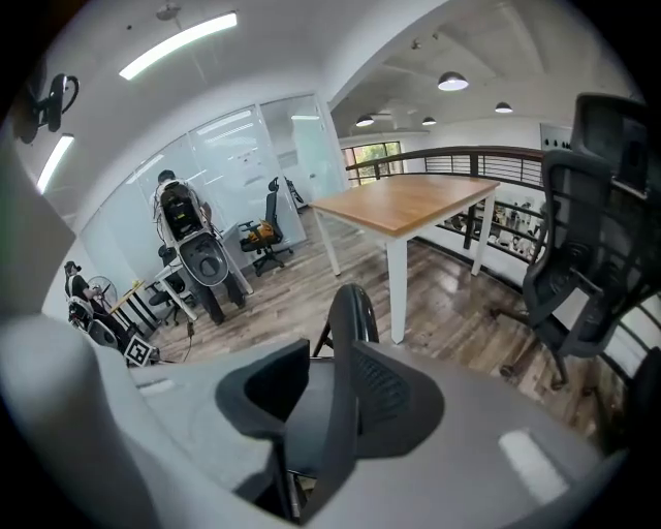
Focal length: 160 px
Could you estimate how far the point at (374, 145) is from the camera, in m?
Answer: 5.61 meters
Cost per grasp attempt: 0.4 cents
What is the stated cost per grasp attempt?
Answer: 0.4 cents
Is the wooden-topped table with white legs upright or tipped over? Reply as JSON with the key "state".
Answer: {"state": "upright"}
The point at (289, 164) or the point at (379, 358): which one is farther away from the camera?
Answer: the point at (289, 164)
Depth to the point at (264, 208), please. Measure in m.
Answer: 2.27 meters
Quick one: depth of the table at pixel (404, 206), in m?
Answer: 0.57 meters
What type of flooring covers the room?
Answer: wood-look planks
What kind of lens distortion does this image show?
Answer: wide-angle fisheye distortion
